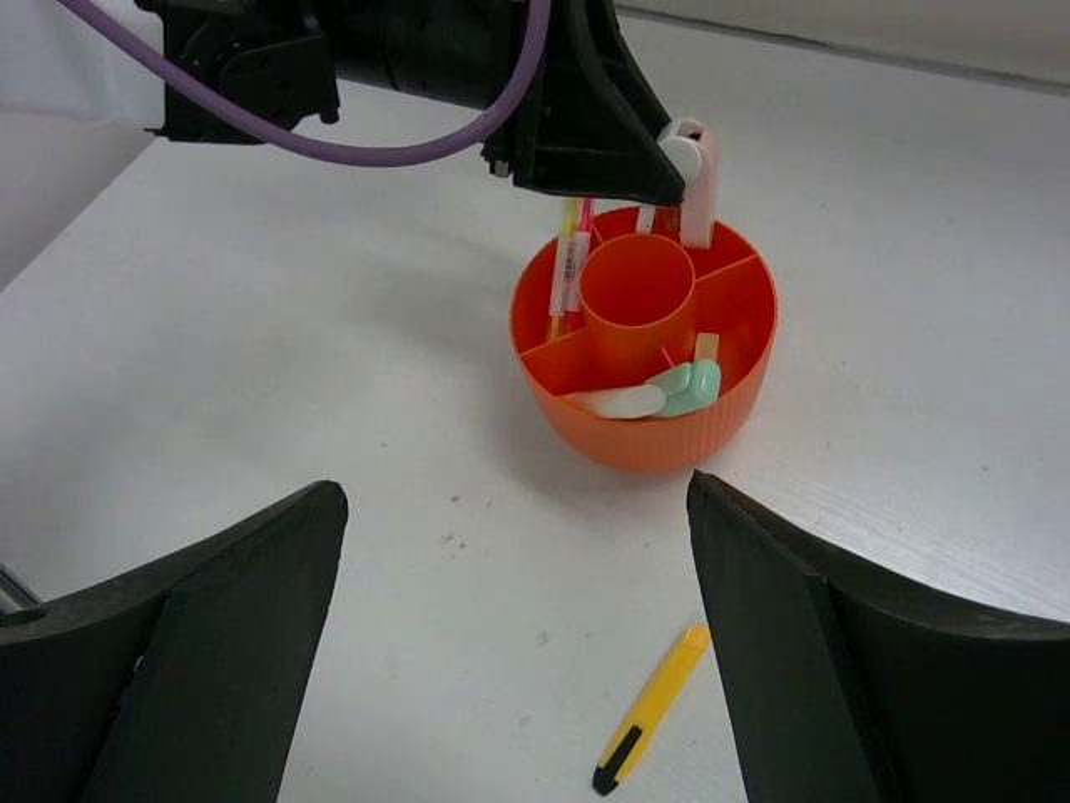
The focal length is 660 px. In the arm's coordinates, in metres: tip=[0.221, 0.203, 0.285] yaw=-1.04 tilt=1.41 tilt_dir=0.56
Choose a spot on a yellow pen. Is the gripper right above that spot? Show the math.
Yellow pen: at (646, 730)
Spot straight below the gripper: (622, 675)
Offset right in the image ≈ 0.011 m
Offset up in the image ≈ -0.029 m
Image right, in the arm's axes = (cos(yaw), sin(yaw)) = (cos(-1.04), sin(-1.04)) = (0.506, -0.862)
Image up, in the arm's axes = (-sin(yaw), cos(yaw)) = (0.862, 0.506)
Move = offset right × image right + offset up × image up = 0.011 × (0.506, -0.862) + (-0.029) × (0.862, 0.506) = (-0.019, -0.024) m
New position = tip + move = (0.221, 0.203) + (-0.019, -0.024) = (0.202, 0.179) m
Distance to move = √((-0.019)² + (-0.024)²) = 0.031 m
Lined up (within 0.02 m)? 0.031 ≥ 0.02, so no
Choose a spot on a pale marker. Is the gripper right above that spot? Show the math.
Pale marker: at (616, 402)
Spot straight below the gripper: (622, 675)
Offset right in the image ≈ 0.014 m
Offset up in the image ≈ 0.108 m
Image right, in the arm's axes = (cos(yaw), sin(yaw)) = (cos(-1.04), sin(-1.04)) = (0.506, -0.862)
Image up, in the arm's axes = (-sin(yaw), cos(yaw)) = (0.862, 0.506)
Move = offset right × image right + offset up × image up = 0.014 × (0.506, -0.862) + 0.108 × (0.862, 0.506) = (0.100, 0.043) m
New position = tip + move = (0.221, 0.203) + (0.100, 0.043) = (0.321, 0.246) m
Distance to move = √(0.100² + 0.043²) = 0.109 m
Lined up (within 0.02 m)? 0.109 ≥ 0.02, so no
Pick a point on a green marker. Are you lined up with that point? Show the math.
Green marker: at (689, 388)
Spot straight below the gripper: (622, 675)
Offset right in the image ≈ 0.050 m
Offset up in the image ≈ 0.104 m
Image right, in the arm's axes = (cos(yaw), sin(yaw)) = (cos(-1.04), sin(-1.04)) = (0.506, -0.862)
Image up, in the arm's axes = (-sin(yaw), cos(yaw)) = (0.862, 0.506)
Move = offset right × image right + offset up × image up = 0.050 × (0.506, -0.862) + 0.104 × (0.862, 0.506) = (0.115, 0.010) m
New position = tip + move = (0.221, 0.203) + (0.115, 0.010) = (0.336, 0.213) m
Distance to move = √(0.115² + 0.010²) = 0.115 m
Lined up (within 0.02 m)? 0.115 ≥ 0.02, so no
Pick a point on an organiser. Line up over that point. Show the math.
Organiser: at (736, 393)
Spot straight below the gripper: (622, 675)
Offset right in the image ≈ 0.075 m
Offset up in the image ≈ 0.118 m
Image right, in the arm's axes = (cos(yaw), sin(yaw)) = (cos(-1.04), sin(-1.04)) = (0.506, -0.862)
Image up, in the arm's axes = (-sin(yaw), cos(yaw)) = (0.862, 0.506)
Move = offset right × image right + offset up × image up = 0.075 × (0.506, -0.862) + 0.118 × (0.862, 0.506) = (0.140, -0.005) m
New position = tip + move = (0.221, 0.203) + (0.140, -0.005) = (0.361, 0.198) m
Distance to move = √(0.140² + (-0.005)²) = 0.140 m
Already lined up (within 0.02 m)? 0.140 ≥ 0.02, so no
